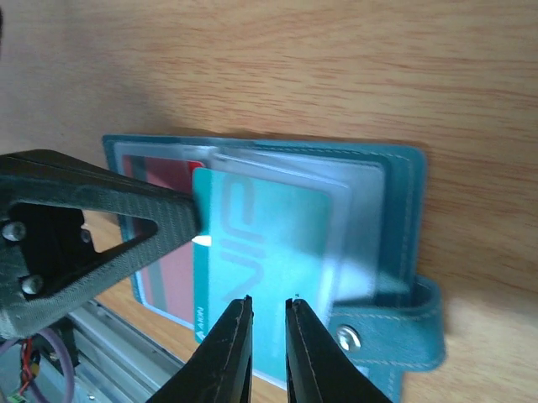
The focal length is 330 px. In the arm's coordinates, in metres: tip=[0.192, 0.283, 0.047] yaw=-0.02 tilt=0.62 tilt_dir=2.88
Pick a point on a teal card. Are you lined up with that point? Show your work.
Teal card: pixel (265, 243)
Where the gripper would land, going straight down: (310, 278)
Offset right in the image ≈ -0.018 m
Offset up in the image ≈ 0.010 m
Image right, in the arm's axes = (cos(yaw), sin(yaw)) = (cos(-0.02), sin(-0.02)) = (1.000, -0.020)
Image up, in the arm's axes = (-sin(yaw), cos(yaw)) = (0.020, 1.000)
Move = offset right * image right + offset up * image up = -0.018 * (1.000, -0.020) + 0.010 * (0.020, 1.000) = (-0.018, 0.010) m
New position = tip + move = (0.192, 0.283) + (-0.018, 0.010) = (0.174, 0.293) m
Distance to move = sqrt((-0.018)^2 + 0.010^2) = 0.021 m
Lined up (within 0.02 m)? 0.021 >= 0.02, so no
